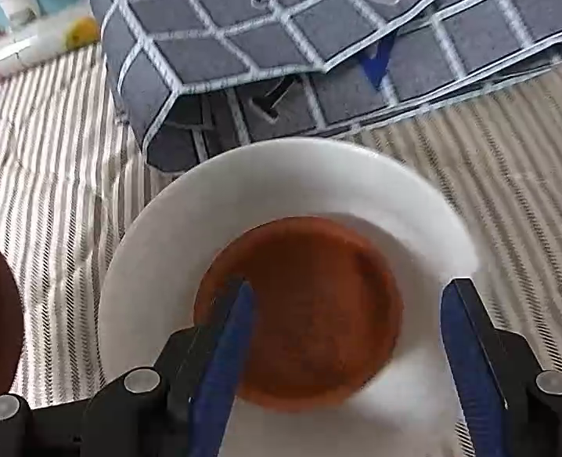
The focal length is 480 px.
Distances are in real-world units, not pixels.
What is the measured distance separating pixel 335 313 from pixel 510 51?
0.16 m

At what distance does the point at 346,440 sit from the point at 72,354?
0.14m

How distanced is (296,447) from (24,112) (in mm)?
288

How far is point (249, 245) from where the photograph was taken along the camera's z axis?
0.17 m

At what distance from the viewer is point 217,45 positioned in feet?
0.72

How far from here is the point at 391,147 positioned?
235 millimetres

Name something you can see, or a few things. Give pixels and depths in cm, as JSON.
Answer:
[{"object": "small brown wooden dish", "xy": [310, 319], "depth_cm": 16.4}, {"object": "white plate", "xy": [416, 197], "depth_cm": 15.4}]

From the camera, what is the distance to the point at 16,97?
314 mm

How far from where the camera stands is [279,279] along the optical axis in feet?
0.56

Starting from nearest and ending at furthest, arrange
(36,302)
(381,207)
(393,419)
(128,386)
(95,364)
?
(128,386), (393,419), (381,207), (95,364), (36,302)

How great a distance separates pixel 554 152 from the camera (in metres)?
0.21

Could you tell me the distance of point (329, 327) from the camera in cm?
16.2

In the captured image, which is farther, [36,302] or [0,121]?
[0,121]

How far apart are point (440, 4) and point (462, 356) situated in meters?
0.21

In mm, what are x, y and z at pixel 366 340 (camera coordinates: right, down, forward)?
(28, 38, 156)

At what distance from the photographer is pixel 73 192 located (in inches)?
10.21

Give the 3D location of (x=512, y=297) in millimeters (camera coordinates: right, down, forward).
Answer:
(96, 31, 186)

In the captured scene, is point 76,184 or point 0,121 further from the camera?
point 0,121
